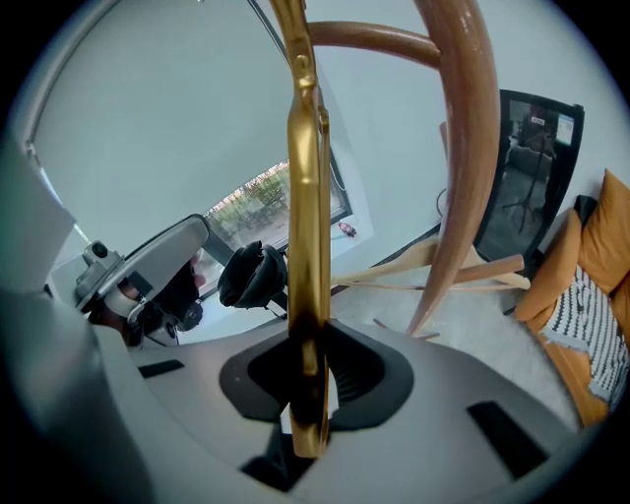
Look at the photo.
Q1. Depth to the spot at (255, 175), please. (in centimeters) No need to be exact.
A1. Roughly 66cm from the viewpoint.

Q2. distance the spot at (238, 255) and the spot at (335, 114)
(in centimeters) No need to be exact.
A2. 79cm

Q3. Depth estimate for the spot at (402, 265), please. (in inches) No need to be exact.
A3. Estimated at 8in.

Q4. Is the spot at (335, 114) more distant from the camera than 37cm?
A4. Yep

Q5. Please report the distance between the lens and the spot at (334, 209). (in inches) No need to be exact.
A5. The depth is 43in.

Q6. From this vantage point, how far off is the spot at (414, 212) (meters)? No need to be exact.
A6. 0.85m.

